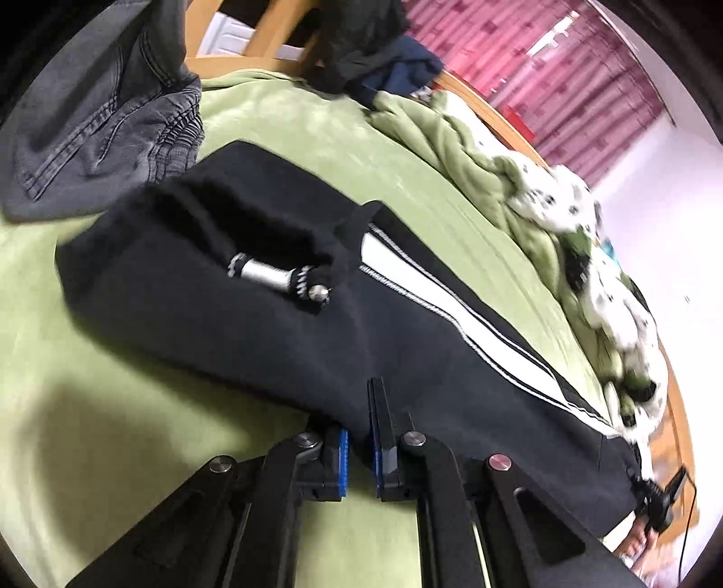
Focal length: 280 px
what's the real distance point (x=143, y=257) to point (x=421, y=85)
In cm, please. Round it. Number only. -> 93
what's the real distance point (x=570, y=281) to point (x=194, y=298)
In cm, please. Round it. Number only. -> 88
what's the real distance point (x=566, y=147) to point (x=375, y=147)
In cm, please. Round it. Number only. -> 230
